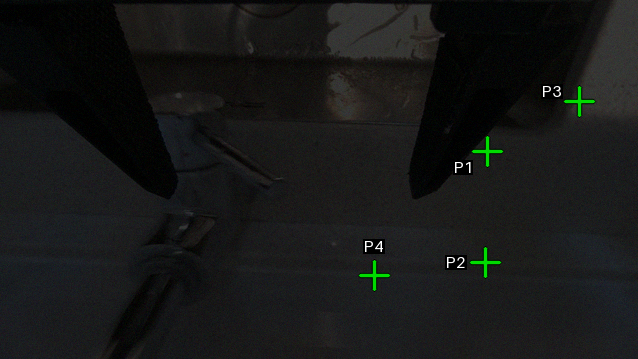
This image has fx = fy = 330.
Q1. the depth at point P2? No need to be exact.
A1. Approximately 293 millimetres.

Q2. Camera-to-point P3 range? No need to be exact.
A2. Approximately 238 millimetres.

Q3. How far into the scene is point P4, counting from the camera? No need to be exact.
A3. Approximately 293 millimetres.

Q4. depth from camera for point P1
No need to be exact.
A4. Approximately 267 millimetres.

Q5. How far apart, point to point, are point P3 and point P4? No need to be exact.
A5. Approximately 210 millimetres.

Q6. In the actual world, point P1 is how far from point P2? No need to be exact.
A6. Approximately 102 millimetres.

